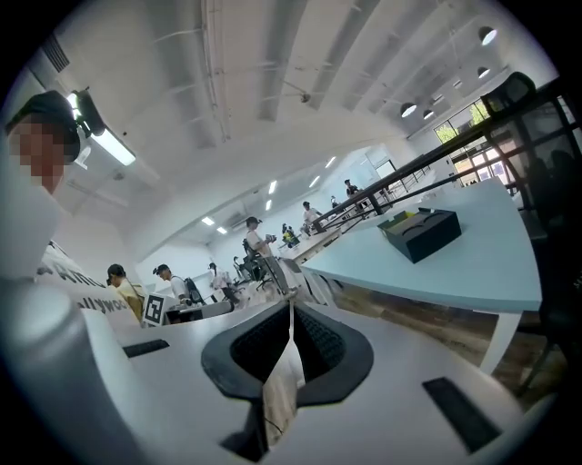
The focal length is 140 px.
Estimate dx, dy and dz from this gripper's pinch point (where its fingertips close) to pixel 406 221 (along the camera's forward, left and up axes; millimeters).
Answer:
(383, -497, 106)

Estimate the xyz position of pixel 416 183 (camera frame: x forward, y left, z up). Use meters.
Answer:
(4.062, -4.807, 1.952)

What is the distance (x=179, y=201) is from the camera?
2.075 metres

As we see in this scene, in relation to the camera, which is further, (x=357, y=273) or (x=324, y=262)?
(x=324, y=262)

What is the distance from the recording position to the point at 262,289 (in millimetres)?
4069

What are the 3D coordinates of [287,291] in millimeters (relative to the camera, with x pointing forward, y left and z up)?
(2473, 87, -1106)

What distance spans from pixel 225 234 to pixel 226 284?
2344mm

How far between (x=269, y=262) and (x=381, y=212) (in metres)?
1.894

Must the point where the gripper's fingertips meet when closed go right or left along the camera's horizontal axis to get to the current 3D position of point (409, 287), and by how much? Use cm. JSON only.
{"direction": "right", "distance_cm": 31.4}

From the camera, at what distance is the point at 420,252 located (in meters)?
0.327

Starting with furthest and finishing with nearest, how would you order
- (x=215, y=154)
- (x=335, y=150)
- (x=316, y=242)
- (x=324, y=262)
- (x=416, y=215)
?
(x=335, y=150) > (x=215, y=154) > (x=316, y=242) > (x=324, y=262) > (x=416, y=215)

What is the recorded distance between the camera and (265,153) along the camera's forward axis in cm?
257.7

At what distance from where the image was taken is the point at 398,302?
3.169ft

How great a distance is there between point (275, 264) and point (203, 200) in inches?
69.73

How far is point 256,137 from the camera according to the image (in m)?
2.545

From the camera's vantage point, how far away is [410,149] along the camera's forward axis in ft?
14.436

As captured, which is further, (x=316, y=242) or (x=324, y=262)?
(x=316, y=242)

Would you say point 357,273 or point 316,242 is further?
point 316,242

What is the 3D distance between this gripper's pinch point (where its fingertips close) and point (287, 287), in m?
2.555

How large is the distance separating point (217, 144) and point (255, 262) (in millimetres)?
2505

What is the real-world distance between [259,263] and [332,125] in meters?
4.020

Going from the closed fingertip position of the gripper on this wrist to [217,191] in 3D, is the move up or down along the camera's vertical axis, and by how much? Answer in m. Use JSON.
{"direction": "up", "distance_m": 0.825}

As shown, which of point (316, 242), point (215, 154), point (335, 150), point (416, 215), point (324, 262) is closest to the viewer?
point (416, 215)

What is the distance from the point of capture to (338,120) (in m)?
3.260

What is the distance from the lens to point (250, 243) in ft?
8.011

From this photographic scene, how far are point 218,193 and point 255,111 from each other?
1.940 meters

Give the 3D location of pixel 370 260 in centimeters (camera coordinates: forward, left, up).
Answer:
(55.9, -34.7, -12.0)
